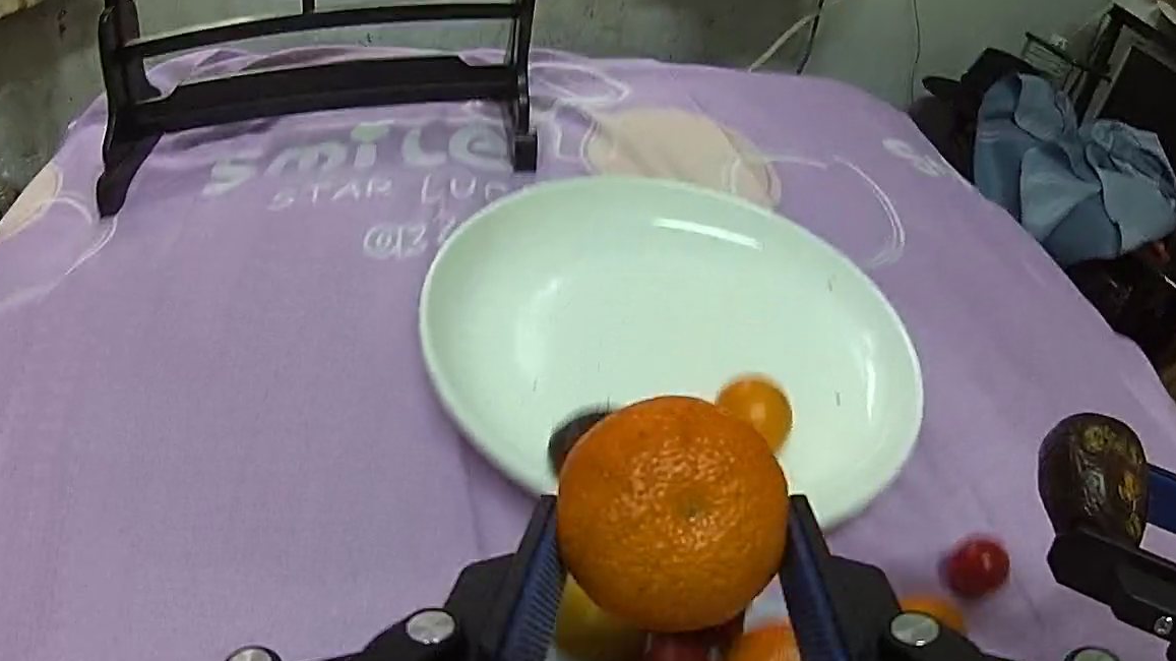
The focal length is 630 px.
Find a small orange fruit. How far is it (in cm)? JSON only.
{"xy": [672, 496], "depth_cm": 10.2}
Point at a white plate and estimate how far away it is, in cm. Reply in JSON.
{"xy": [576, 295], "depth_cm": 33.8}
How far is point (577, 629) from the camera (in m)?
0.190
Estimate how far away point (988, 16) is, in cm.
116.7
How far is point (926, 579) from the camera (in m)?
0.256
